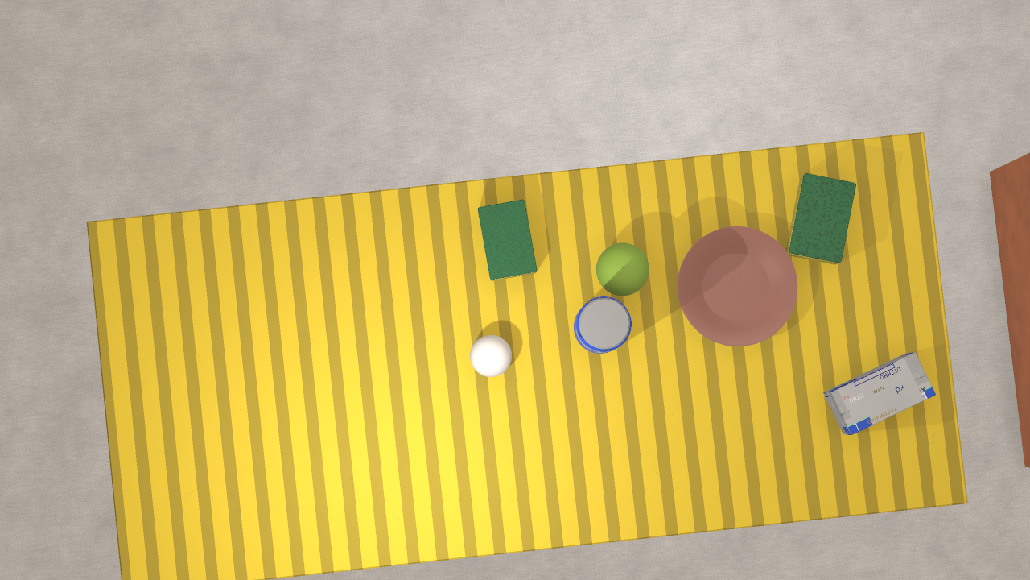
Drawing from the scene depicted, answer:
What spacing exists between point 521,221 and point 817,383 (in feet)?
1.50

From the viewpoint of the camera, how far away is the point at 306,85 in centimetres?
373.7

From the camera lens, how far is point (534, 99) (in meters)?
3.74

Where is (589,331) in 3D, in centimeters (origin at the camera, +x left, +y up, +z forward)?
(-9.6, -5.4, 269.2)

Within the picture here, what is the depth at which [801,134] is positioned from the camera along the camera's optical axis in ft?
12.25

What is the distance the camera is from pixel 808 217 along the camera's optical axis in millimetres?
2805

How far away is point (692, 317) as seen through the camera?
110.96 inches

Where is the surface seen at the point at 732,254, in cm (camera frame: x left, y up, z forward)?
(-29.7, 4.9, 283.8)

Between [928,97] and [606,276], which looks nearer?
[606,276]

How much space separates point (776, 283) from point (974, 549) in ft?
3.56

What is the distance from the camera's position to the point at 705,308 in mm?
2831

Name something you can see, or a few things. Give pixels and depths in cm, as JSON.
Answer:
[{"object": "box", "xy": [879, 393], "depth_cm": 276.1}]

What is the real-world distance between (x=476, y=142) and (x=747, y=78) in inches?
19.64

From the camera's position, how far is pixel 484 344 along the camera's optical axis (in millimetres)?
2784

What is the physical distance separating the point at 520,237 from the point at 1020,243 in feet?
3.76

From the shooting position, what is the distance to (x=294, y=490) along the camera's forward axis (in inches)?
111.17

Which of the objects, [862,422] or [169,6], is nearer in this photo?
[862,422]

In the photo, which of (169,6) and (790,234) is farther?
(169,6)
